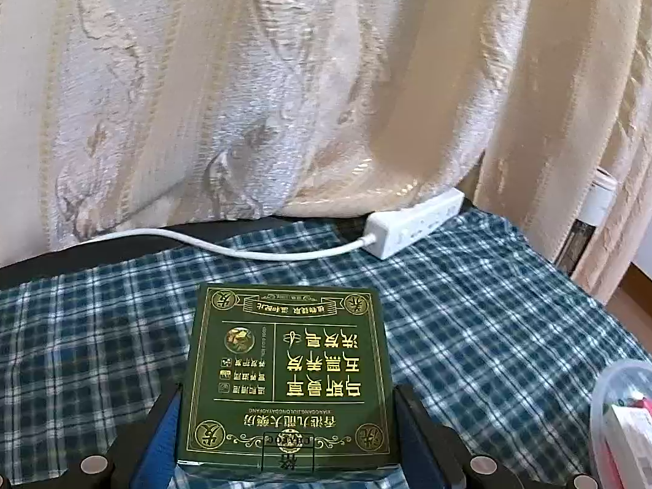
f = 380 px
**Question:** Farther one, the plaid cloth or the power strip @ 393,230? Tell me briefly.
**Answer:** The power strip is the more distant one.

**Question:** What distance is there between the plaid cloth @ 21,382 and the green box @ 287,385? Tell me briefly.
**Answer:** approx 24.7 centimeters

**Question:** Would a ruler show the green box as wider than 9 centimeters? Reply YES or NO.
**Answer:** NO

